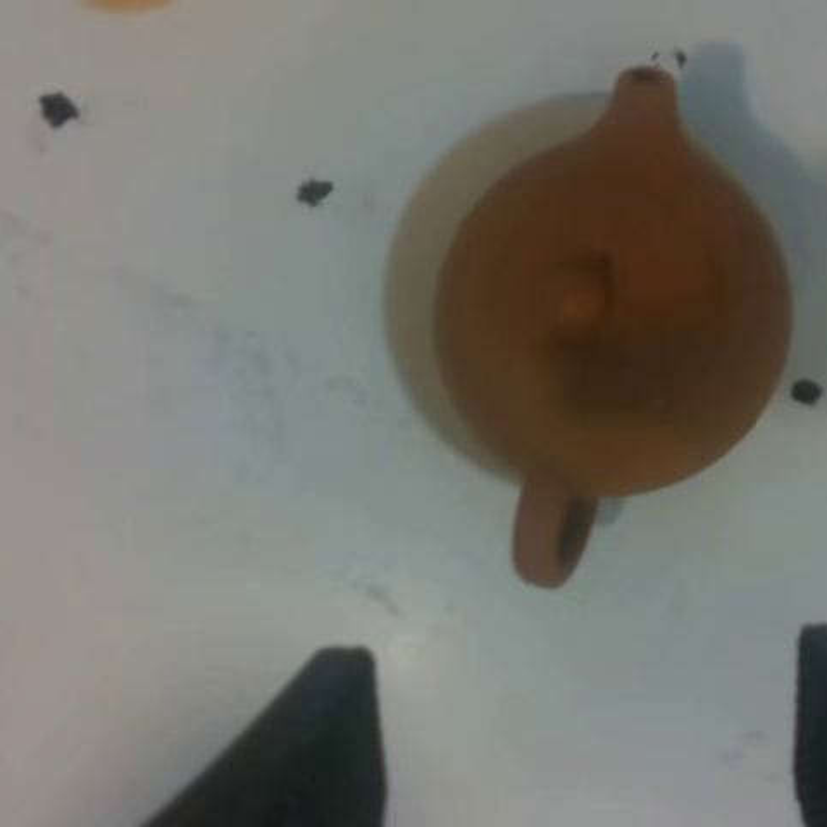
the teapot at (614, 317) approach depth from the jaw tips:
11.8 centimetres
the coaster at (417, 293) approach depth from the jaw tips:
19.6 centimetres
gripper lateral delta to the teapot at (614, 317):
Right 1.7 centimetres
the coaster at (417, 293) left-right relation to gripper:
Left
